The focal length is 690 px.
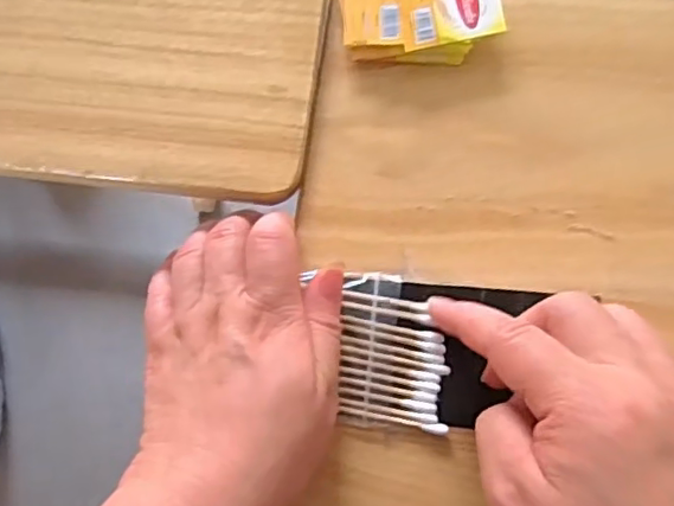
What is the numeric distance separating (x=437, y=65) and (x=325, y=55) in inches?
1.97

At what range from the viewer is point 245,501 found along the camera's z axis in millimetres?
239

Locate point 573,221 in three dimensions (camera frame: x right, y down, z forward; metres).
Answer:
(0.100, -0.012, 0.313)

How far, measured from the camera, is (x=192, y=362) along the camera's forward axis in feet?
0.883

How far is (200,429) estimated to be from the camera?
0.251 meters

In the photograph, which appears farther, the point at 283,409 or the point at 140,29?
the point at 140,29

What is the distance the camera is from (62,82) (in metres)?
0.319

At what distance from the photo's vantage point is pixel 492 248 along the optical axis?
313 millimetres

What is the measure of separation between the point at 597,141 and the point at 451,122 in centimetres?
6.1

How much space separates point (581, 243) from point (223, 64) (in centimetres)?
17.6

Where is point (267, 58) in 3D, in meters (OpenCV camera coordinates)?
(-0.033, -0.086, 0.320)

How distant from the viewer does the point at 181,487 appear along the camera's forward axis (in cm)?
23.8

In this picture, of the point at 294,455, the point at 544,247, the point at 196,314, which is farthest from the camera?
the point at 544,247

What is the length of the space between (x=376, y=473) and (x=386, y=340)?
0.058 meters

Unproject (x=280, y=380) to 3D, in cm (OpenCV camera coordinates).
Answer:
(-2.2, 4.9, 25.8)

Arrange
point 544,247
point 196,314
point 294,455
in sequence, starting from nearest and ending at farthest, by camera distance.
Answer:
point 294,455, point 196,314, point 544,247

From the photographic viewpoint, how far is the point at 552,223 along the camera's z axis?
0.314 m

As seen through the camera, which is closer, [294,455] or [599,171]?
[294,455]

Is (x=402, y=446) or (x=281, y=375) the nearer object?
(x=281, y=375)

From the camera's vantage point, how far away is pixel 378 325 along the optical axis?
0.300 meters

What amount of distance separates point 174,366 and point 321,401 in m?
0.062

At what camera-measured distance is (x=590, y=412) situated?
22.9cm
